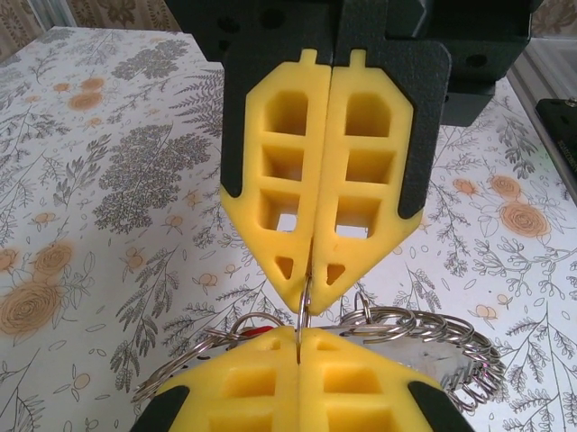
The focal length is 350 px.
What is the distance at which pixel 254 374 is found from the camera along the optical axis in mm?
72

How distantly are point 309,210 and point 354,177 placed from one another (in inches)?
0.70

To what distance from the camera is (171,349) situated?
23.1cm

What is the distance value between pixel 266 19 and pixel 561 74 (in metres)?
0.539

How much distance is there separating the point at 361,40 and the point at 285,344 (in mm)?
72

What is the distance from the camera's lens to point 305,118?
0.298 feet

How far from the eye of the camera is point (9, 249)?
285mm

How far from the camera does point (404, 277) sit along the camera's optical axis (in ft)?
0.872

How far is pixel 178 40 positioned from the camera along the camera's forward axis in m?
0.545

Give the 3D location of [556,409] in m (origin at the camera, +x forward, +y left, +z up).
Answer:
(0.207, -0.157, -0.114)

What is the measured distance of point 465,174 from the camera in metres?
0.340

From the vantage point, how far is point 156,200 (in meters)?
0.320

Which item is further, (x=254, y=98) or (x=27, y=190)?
(x=27, y=190)

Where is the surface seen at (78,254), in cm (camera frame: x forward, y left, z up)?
(28.2, 17.2, -3.1)

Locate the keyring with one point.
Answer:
(305, 310)

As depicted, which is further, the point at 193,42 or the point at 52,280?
the point at 193,42

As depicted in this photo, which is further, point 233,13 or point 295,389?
point 233,13

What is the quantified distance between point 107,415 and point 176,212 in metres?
0.160
